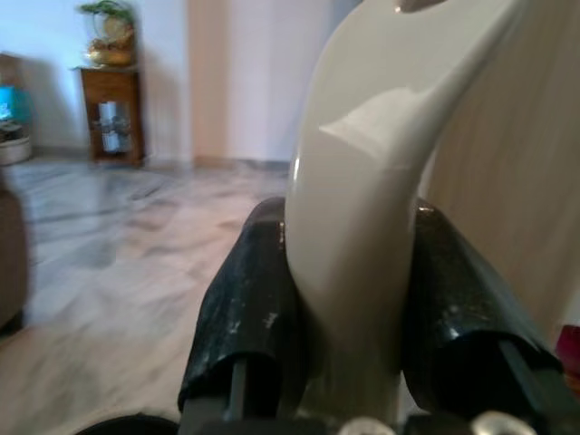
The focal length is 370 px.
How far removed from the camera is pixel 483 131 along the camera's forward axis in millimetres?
815

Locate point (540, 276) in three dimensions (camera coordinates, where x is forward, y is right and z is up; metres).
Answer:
(0.939, 0.636, -0.168)

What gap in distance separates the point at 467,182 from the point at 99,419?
1.03 metres

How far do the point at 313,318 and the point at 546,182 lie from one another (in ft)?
3.21

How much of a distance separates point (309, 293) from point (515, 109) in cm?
91.3

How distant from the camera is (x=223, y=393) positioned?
0.08 m

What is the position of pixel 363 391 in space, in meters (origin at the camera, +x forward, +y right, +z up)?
(0.069, 0.014, -0.034)

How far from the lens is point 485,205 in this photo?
0.87 meters

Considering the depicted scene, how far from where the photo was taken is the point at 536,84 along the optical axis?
2.576 ft

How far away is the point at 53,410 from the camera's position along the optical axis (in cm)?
87.5

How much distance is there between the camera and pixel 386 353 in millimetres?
67

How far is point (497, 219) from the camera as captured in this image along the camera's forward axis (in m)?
0.88

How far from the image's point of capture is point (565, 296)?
0.96m

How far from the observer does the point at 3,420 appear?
842 millimetres

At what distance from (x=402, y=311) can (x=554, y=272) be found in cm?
108.6

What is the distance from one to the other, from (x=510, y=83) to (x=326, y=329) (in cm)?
90.6

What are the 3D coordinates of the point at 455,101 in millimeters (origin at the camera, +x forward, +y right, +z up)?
(83, 37, 25)
